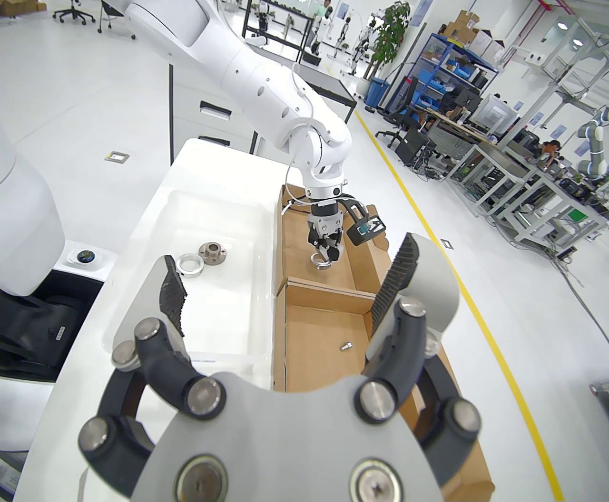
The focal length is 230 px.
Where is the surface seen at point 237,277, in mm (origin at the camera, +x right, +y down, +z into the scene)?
(-116, 72, 465)

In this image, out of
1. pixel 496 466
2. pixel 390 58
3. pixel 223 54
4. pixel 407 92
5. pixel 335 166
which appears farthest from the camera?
pixel 390 58

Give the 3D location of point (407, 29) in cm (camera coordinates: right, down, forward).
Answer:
(226.7, -419.2, 418.8)

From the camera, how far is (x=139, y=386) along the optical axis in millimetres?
74

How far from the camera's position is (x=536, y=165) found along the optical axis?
3.168m

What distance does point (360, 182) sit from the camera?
2.620 m

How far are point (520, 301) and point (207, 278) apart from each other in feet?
9.824

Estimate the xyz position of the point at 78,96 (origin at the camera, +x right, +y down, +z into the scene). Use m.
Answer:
(-2.026, -1.377, 2.035)

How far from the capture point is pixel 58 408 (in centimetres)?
25.6

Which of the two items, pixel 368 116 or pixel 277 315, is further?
pixel 368 116

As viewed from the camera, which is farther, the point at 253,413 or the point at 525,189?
the point at 525,189

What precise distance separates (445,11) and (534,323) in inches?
211.46

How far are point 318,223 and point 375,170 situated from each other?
2875mm

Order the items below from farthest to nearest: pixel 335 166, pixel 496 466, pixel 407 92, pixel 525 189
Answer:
pixel 407 92 → pixel 525 189 → pixel 496 466 → pixel 335 166

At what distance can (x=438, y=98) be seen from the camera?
3.985 m

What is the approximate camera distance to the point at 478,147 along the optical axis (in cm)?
338.7

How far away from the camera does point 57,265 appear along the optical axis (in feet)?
2.014

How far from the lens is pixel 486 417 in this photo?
1207 mm

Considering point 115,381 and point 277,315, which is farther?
point 277,315

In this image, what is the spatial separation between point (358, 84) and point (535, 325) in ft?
17.650

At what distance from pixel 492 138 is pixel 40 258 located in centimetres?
535.7

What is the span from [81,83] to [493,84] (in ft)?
22.871

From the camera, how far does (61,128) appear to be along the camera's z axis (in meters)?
1.693
